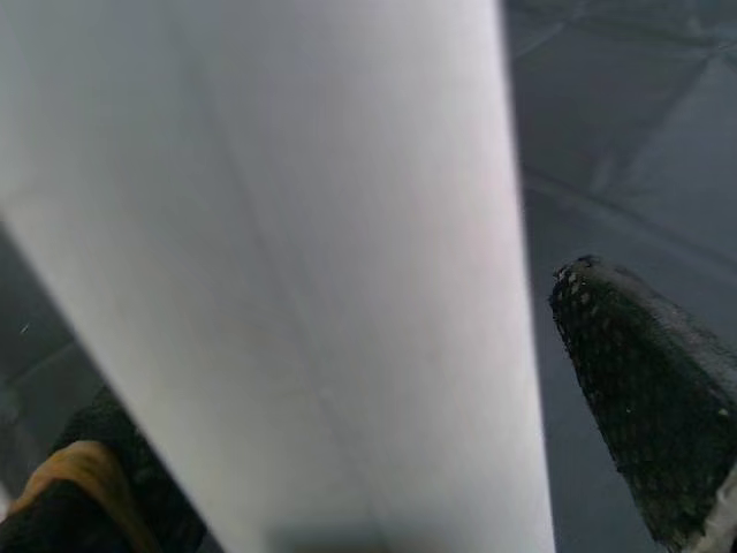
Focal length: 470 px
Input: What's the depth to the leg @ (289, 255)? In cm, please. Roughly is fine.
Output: roughly 6 centimetres
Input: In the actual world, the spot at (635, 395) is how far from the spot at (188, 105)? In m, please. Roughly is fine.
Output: roughly 0.07 metres
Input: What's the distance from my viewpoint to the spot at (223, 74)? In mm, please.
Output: roughly 49 millimetres
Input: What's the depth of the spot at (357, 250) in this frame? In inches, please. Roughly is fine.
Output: roughly 2 inches
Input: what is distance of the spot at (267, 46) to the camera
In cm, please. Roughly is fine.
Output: roughly 5 centimetres
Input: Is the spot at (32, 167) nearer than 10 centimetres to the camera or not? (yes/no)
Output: yes
